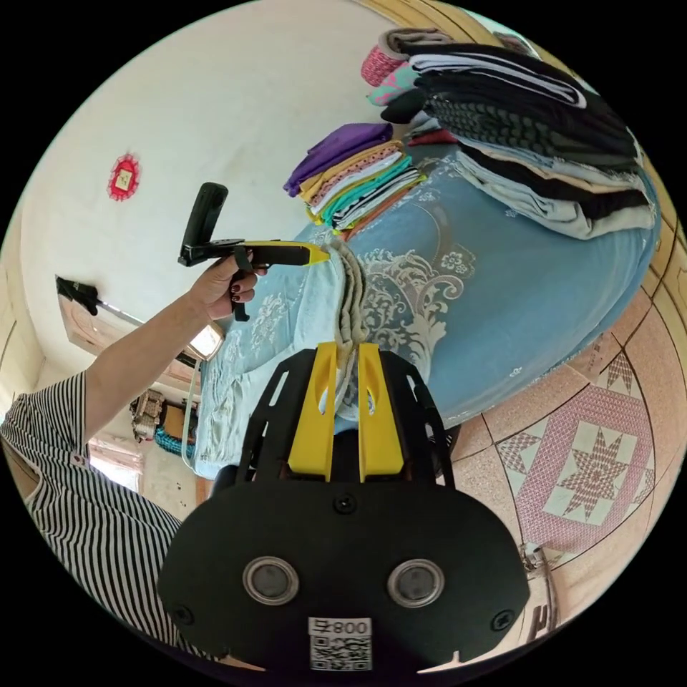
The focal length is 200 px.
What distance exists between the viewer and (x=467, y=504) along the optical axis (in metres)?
0.042

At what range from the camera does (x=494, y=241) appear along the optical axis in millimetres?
279

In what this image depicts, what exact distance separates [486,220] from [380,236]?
0.946 ft

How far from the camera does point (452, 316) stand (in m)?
0.302

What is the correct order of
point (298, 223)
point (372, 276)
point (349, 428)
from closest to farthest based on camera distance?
point (349, 428)
point (372, 276)
point (298, 223)

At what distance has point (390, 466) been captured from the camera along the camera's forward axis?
0.197 feet

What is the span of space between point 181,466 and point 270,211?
370.0 cm

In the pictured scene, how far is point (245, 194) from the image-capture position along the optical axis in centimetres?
76.8

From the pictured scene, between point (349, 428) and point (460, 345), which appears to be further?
point (349, 428)

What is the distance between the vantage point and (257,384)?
0.662 m

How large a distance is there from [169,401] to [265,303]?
2.661 m

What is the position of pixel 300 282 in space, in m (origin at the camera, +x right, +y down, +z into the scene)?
(-0.177, -0.262, 0.741)

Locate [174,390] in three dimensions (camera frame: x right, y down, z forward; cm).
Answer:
(-223.8, 52.0, 203.1)

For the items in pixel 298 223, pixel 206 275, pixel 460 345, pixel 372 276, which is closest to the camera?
pixel 206 275

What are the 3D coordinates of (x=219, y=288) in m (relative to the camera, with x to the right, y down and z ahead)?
(-0.175, -0.085, 0.238)

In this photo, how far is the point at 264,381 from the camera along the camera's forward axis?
0.627 metres

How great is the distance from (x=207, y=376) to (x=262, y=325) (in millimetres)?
929

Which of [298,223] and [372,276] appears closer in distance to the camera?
[372,276]

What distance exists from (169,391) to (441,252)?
3.126 meters

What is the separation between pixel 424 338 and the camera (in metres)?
0.323

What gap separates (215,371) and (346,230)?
1.220m

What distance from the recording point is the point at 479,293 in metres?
0.281

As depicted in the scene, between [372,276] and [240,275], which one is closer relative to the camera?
[240,275]
